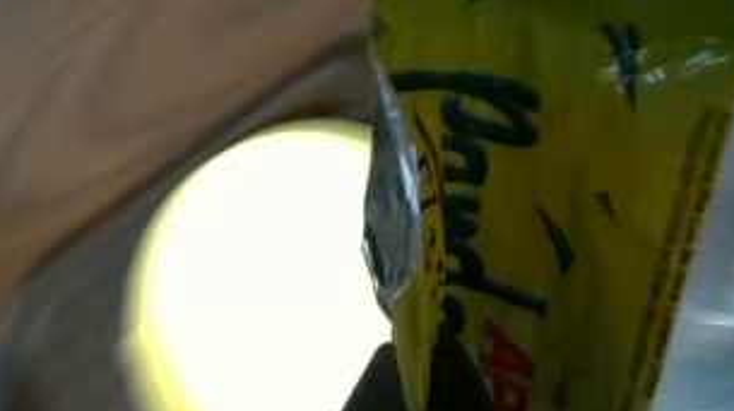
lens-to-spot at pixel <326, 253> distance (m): 0.369
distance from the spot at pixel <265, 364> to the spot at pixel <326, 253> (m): 0.063
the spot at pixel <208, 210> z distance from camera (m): 0.387
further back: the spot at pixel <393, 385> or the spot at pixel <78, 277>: spot at pixel <78, 277>
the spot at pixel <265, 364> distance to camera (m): 0.387
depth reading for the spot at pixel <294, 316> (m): 0.379
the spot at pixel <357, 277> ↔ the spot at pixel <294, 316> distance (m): 0.038
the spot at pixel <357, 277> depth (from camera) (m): 0.364
